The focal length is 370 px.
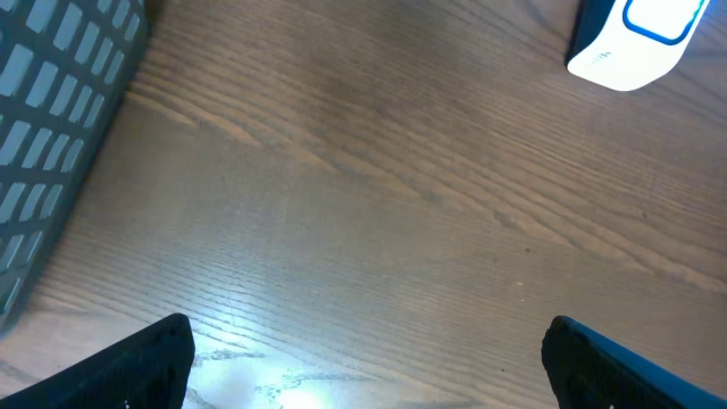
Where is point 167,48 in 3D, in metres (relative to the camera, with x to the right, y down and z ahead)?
(-0.182, -0.143, 0.334)

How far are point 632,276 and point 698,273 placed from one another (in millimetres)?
88

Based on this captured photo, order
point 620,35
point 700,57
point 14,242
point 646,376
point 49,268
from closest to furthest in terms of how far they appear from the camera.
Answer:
1. point 646,376
2. point 14,242
3. point 49,268
4. point 620,35
5. point 700,57

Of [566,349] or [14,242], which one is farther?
[14,242]

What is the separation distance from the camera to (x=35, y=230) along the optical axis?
26.2cm

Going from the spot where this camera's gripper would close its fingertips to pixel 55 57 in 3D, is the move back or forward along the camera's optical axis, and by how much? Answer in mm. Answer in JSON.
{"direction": "forward", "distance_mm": 113}

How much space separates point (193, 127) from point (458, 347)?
33.2cm

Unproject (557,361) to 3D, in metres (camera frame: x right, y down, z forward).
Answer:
(0.046, 0.038, 0.089)

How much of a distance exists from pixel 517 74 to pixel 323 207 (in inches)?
9.81

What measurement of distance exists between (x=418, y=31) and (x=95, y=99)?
290mm

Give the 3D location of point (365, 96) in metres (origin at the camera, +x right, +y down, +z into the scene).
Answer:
(-0.002, -0.108, 0.363)

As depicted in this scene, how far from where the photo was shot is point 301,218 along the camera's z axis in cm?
35.0

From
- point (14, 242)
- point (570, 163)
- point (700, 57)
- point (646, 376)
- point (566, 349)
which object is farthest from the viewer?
point (700, 57)

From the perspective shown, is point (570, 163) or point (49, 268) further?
point (570, 163)

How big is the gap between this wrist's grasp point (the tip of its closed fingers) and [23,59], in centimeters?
22.4

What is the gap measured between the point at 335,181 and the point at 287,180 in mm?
45

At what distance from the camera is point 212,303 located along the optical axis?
33.5 cm

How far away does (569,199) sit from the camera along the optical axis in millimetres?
397

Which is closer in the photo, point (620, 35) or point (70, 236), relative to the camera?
point (70, 236)

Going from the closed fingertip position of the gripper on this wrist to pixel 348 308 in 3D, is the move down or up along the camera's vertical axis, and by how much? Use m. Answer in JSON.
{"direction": "down", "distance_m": 0.065}

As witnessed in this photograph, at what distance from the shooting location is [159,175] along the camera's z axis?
1.083 feet

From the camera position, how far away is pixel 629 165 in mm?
411

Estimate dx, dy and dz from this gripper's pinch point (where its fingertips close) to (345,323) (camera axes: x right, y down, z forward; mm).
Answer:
(-19, 80, 260)

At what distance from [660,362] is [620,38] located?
35.4 centimetres

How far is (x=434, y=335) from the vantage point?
1.211ft

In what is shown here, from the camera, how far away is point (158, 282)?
12.92 inches

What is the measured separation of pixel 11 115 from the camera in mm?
194
